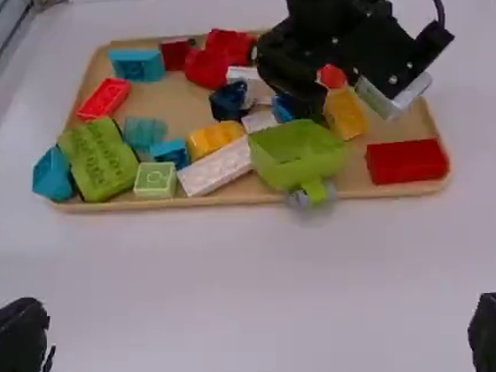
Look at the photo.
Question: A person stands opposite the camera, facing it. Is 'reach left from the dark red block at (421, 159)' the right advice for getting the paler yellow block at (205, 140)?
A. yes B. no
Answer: B

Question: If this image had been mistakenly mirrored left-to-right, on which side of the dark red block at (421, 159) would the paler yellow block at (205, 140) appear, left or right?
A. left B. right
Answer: B

